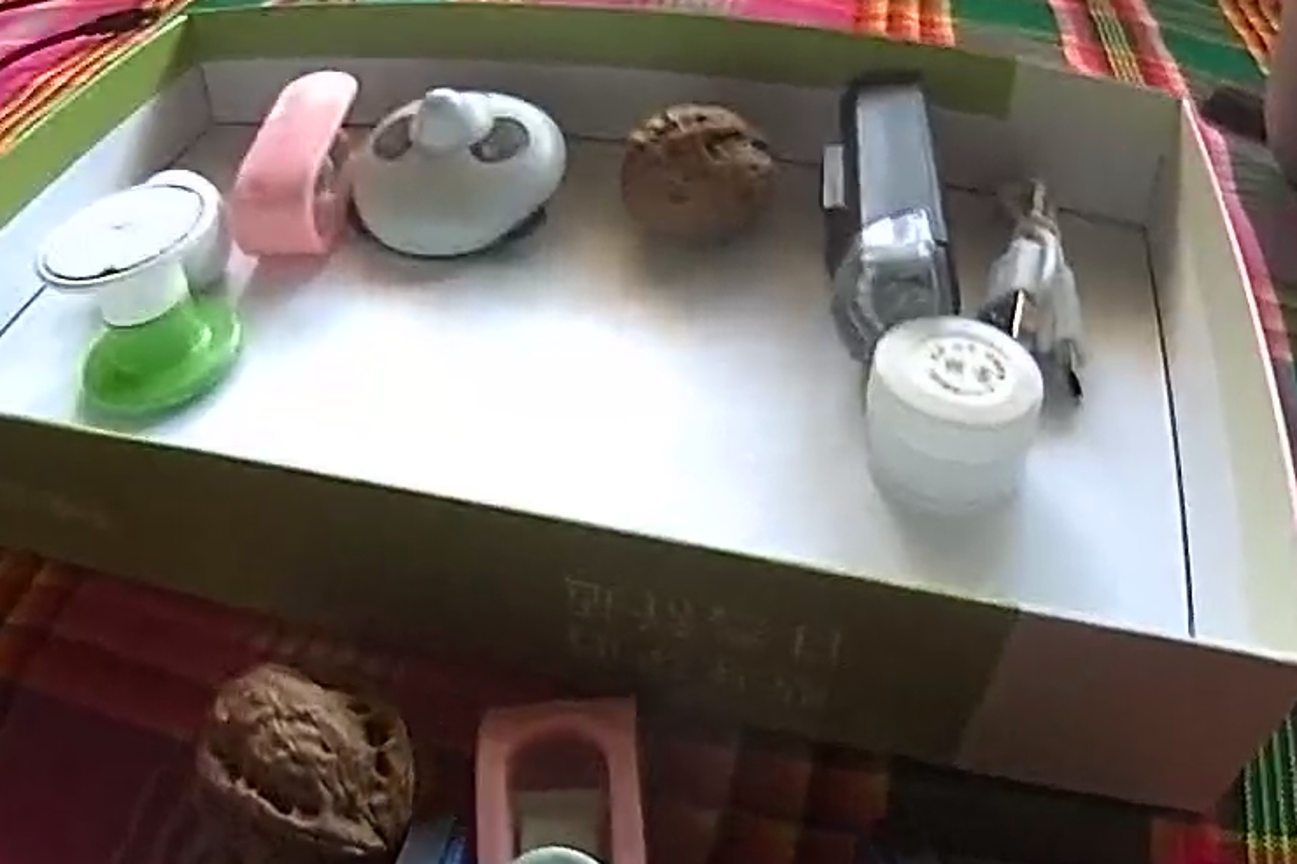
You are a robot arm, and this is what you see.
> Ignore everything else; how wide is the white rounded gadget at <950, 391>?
approximately 1.0 in
